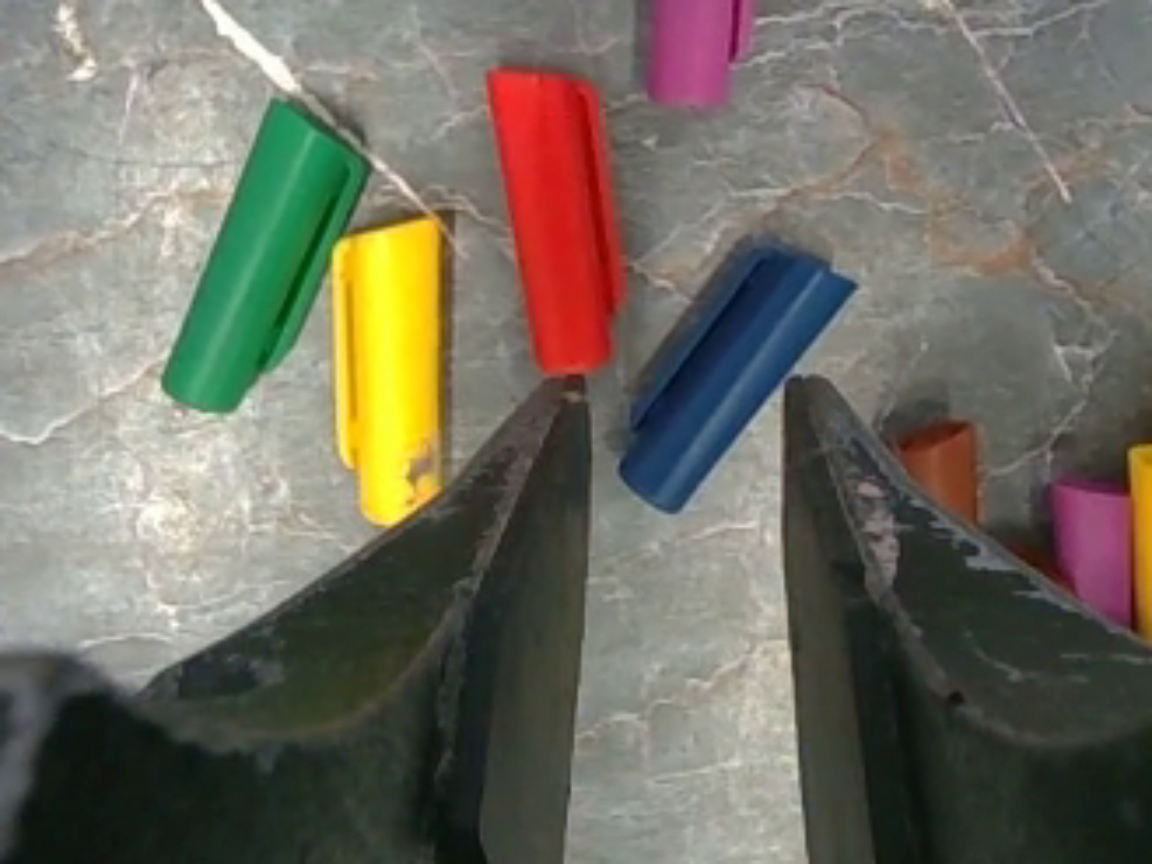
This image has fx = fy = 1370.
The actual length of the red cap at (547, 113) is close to 1.6 inches.
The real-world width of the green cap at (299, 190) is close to 0.6 inches.
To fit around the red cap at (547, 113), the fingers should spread 0.6 inches.
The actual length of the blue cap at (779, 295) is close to 1.6 inches.
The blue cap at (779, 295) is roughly 0.6 inches across.
